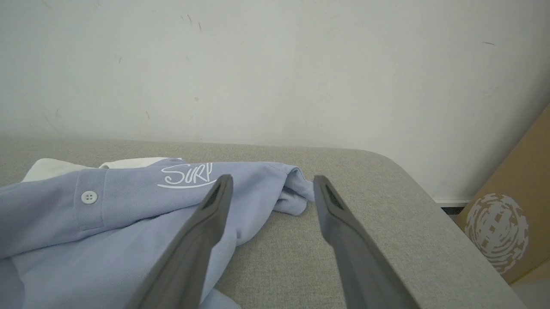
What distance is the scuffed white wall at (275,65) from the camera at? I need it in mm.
Maybe 475 mm.
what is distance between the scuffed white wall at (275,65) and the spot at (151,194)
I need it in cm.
My estimate is 37.5 cm.
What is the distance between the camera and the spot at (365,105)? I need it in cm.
Somewhere near 54.1 cm.
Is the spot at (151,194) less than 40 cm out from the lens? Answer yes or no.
Yes
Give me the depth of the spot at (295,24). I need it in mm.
430 mm.
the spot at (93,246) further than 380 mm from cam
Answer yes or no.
No
